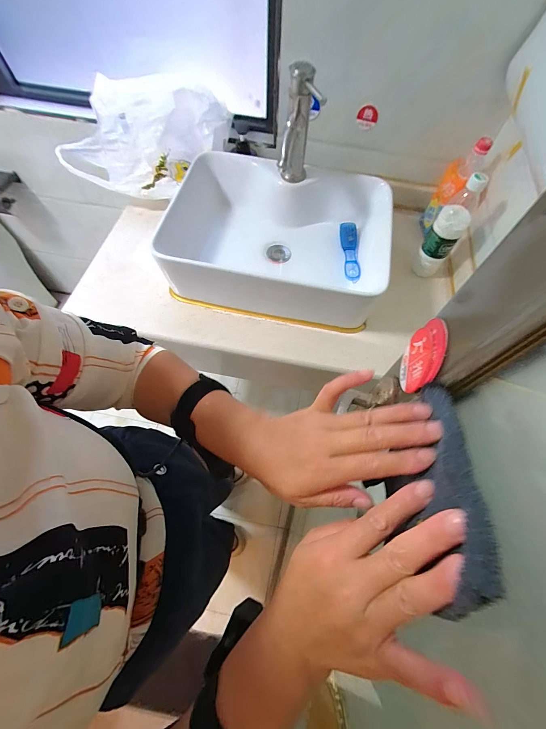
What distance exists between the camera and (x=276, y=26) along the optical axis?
0.79m

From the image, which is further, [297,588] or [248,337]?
[248,337]

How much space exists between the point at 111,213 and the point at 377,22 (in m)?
0.93

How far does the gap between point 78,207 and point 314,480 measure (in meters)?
1.29

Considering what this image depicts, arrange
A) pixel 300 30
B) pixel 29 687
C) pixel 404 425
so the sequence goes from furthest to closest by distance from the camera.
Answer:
pixel 300 30 > pixel 404 425 > pixel 29 687

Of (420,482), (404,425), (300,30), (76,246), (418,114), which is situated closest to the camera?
(420,482)

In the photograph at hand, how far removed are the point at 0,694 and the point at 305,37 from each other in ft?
3.32

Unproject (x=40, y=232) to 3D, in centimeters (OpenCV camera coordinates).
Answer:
(-91.3, -51.1, 119.4)

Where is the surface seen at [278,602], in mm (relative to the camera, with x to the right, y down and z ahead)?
(4, 174, 210)

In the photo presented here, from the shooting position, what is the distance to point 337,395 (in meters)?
0.25

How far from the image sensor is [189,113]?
2.345ft

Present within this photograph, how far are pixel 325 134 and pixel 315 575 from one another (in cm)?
93.9

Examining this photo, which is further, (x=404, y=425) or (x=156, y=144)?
(x=156, y=144)

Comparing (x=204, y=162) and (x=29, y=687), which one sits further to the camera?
(x=204, y=162)

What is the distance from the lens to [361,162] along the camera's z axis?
2.778 ft

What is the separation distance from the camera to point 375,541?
0.19 meters

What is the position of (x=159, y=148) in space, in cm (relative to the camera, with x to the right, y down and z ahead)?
(-27.0, -51.2, 72.8)

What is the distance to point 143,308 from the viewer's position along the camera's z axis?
677mm

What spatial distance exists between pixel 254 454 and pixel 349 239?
2.204 feet

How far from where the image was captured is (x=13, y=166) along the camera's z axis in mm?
968

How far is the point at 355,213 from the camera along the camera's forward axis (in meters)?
0.80

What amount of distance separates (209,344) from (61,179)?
0.84 m

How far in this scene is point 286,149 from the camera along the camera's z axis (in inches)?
23.15
